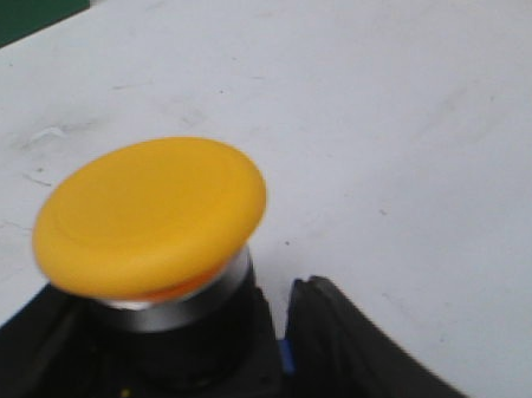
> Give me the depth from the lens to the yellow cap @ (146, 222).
Close to 9.7 centimeters.
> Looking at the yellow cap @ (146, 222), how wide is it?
Approximately 4.0 centimeters.
